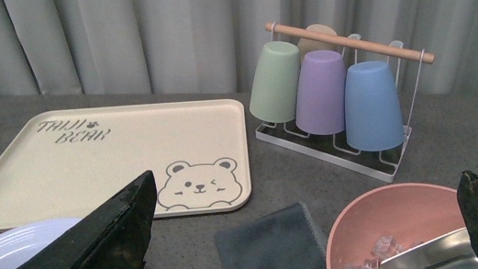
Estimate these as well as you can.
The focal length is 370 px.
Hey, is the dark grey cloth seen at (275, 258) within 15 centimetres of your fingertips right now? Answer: No.
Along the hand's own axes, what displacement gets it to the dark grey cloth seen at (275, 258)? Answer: Left: 0.3 centimetres, down: 29.1 centimetres, forward: 18.8 centimetres.
